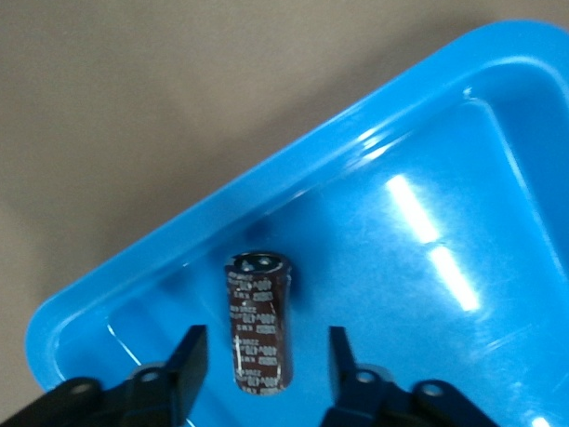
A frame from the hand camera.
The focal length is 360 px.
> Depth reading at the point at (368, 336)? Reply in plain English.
In camera coordinates, the point at (368, 336) has a depth of 18.4 centimetres.
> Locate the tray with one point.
(296, 171)
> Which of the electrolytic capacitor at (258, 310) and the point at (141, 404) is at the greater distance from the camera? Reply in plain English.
Of the electrolytic capacitor at (258, 310) and the point at (141, 404), the one sitting further away is the electrolytic capacitor at (258, 310).
